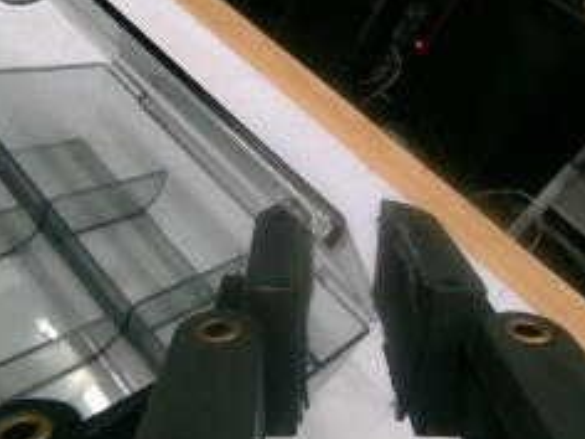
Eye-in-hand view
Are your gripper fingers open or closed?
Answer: Open
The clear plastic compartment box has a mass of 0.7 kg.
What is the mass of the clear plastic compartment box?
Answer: The clear plastic compartment box has a mass of 0.7 kg.
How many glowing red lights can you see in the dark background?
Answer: There is one glowing red light.
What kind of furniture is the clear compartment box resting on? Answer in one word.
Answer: Table
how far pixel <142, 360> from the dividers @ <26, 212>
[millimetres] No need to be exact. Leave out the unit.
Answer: 73
